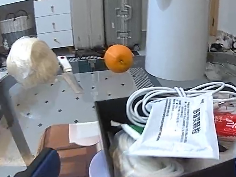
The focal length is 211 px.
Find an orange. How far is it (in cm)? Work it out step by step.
Position in the image: (118, 58)
Opposite edges: (103, 58), (133, 58)
Size in pixels = 133 - 103 = 30 px
Physical size ≈ 6.5 cm
Depth = focal length * physical size / size in pixels = 211 * 6.5 / 30 = 45.7 cm
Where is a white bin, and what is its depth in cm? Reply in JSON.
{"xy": [177, 24], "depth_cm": 40.3}
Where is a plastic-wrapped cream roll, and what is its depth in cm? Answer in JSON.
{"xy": [32, 62], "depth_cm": 37.0}
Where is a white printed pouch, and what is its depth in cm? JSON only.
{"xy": [179, 130], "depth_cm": 16.9}
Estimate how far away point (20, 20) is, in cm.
163.4
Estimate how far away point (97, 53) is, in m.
1.935
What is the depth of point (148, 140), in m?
0.161
